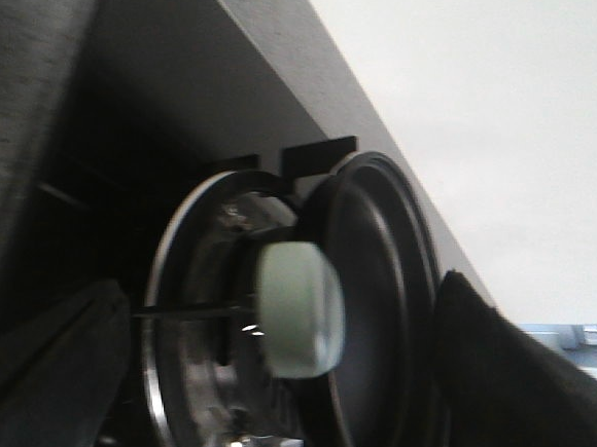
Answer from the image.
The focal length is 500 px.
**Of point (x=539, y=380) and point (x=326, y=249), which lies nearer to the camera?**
Point (x=539, y=380), it seems.

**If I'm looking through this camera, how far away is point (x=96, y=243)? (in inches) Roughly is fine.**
8 inches from the camera.

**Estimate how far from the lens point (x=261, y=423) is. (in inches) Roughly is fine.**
About 10 inches.

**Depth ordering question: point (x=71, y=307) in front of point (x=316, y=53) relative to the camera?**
yes

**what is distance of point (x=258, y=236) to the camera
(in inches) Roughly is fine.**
10 inches or so.

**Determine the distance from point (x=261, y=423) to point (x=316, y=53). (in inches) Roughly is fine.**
My estimate is 12 inches.

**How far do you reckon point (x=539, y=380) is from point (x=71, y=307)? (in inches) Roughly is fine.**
Estimated: 3 inches.

